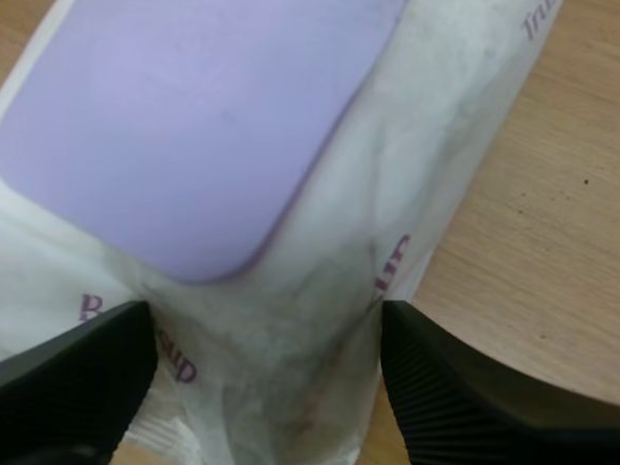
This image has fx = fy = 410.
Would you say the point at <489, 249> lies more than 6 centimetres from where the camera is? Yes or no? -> Yes.
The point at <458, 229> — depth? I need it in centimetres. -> 12.7 centimetres from the camera.
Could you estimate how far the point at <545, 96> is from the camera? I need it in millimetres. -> 136 millimetres.
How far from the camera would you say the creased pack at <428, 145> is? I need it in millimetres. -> 113 millimetres, roughly.
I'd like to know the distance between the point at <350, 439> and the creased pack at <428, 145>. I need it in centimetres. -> Estimated: 8.8 centimetres.
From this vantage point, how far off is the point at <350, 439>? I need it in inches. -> About 4.7 inches.
